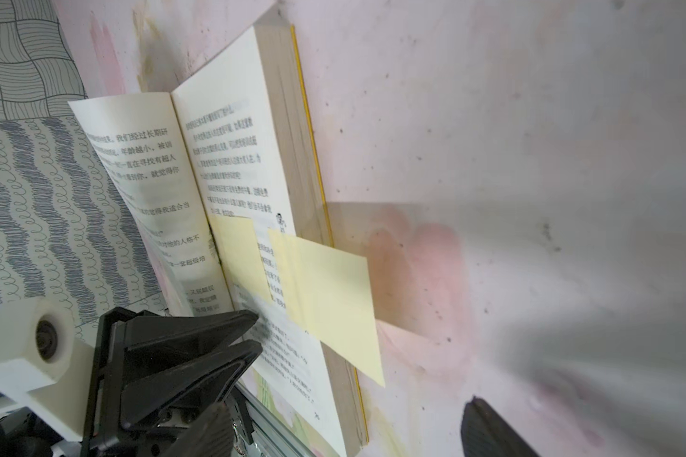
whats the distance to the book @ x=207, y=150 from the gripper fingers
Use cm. 16.6 centimetres
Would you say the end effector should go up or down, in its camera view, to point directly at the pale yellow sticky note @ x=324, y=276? up
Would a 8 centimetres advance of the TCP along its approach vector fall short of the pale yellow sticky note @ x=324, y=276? nope
